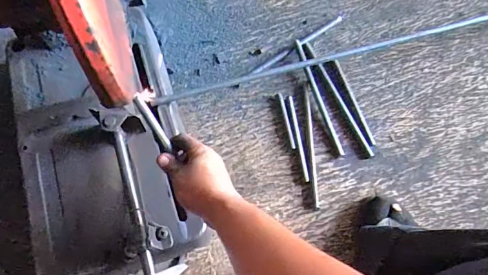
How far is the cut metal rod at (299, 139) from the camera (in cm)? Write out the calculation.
Opposite edges: (289, 95), (307, 182)
True size ≈ 16.0 cm
Size in the image = √((307 - 289)² + (182 - 95)²) = 89 px
Focal length ≈ 390 px
Depth = focal length · true size / size in the image = 390 · 16.0 / 89 = 70.1 cm
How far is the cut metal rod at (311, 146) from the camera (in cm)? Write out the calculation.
Opposite edges: (304, 84), (316, 209)
True size ≈ 22.7 cm
Size in the image = √((316 - 304)² + (209 - 84)²) = 126 px
Depth = focal length · true size / size in the image = 390 · 22.7 / 126 = 70.3 cm
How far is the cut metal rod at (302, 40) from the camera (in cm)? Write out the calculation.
Opposite edges: (250, 75), (341, 16)
True size ≈ 21.7 cm
Size in the image = √((341 - 250)² + (75 - 16)²) = 108 px
Depth = focal length · true size / size in the image = 390 · 21.7 / 108 = 78.4 cm
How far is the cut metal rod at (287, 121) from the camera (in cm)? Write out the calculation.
Opposite edges: (279, 93), (294, 149)
True size ≈ 10.8 cm
Size in the image = √((294 - 279)² + (149 - 93)²) = 58 px
Depth = focal length · true size / size in the image = 390 · 10.8 / 58 = 72.6 cm
